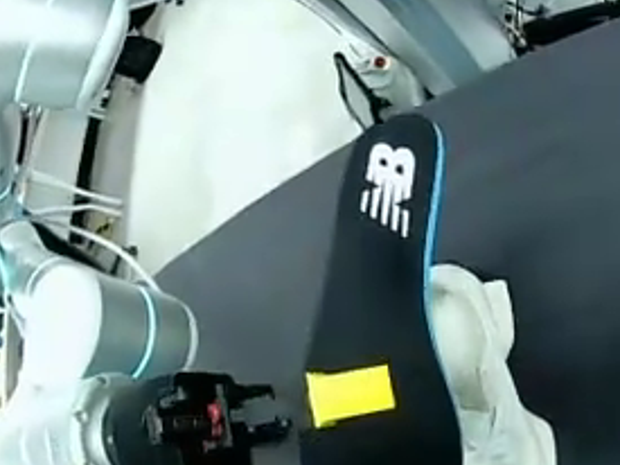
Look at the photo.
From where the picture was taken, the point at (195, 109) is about 275.2 centimetres away.
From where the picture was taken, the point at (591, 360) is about 40.6 centimetres away.
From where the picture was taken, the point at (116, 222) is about 309.8 centimetres away.
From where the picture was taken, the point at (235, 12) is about 286.8 centimetres away.
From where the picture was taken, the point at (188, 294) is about 89.7 centimetres away.
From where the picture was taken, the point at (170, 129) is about 290.4 centimetres away.
